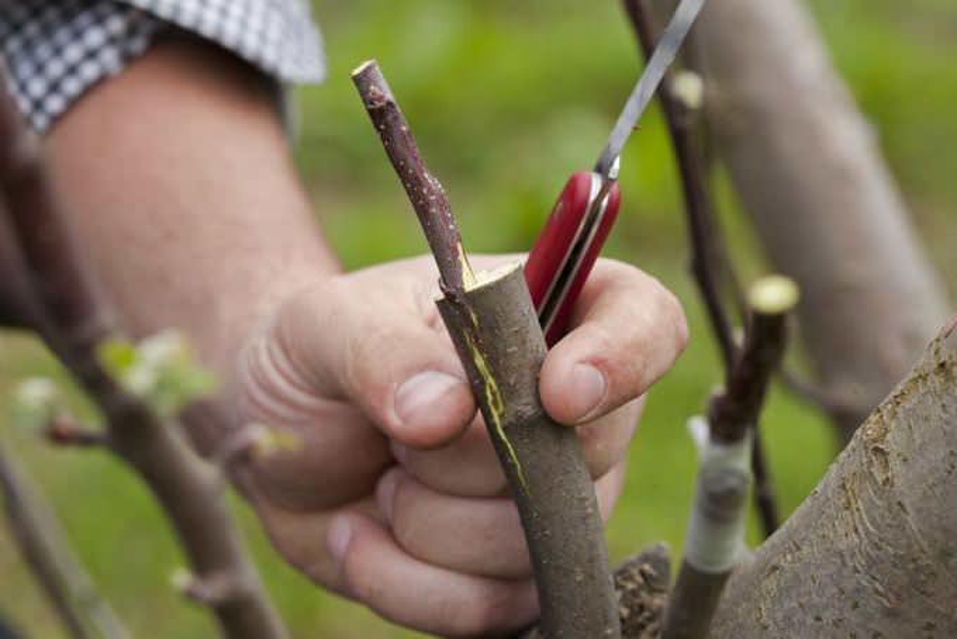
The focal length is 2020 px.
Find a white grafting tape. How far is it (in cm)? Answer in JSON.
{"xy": [714, 531], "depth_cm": 55.7}
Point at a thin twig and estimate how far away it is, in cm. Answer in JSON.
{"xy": [414, 176], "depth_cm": 49.1}
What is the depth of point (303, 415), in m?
0.735
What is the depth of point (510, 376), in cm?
51.1
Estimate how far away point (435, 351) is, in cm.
61.3
